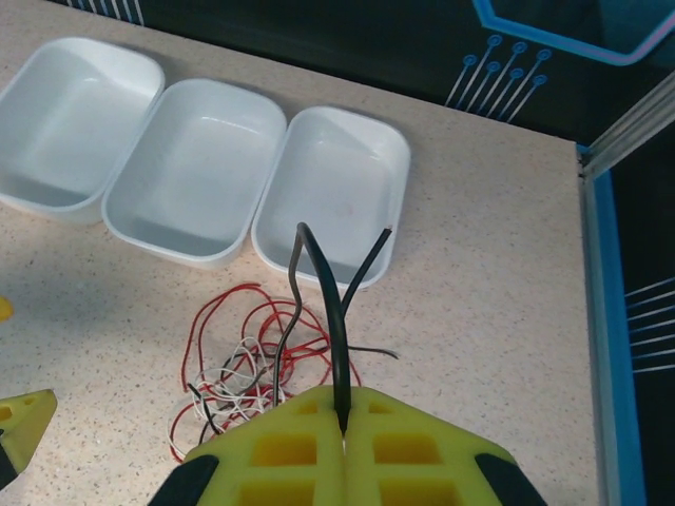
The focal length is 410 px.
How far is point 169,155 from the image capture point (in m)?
0.552

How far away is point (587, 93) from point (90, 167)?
0.715m

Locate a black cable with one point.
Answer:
[327,295]

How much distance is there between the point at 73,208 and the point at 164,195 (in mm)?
112

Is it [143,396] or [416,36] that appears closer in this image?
[143,396]

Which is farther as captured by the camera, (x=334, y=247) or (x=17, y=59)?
(x=17, y=59)

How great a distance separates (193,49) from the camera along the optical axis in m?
0.638

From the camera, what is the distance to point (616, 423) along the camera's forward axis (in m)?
0.529

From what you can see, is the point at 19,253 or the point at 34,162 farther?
the point at 34,162

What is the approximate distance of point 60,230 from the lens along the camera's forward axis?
0.498 meters

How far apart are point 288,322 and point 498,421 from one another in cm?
28.0

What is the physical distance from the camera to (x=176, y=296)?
0.490 meters

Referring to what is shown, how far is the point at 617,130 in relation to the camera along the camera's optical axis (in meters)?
0.648

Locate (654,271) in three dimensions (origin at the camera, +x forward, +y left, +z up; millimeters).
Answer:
(561, -433, -19)

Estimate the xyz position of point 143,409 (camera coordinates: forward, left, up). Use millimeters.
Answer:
(439, 209, -163)

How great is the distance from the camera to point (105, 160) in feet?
1.768

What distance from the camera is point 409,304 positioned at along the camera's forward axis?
533mm

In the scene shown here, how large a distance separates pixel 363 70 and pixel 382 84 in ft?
0.132
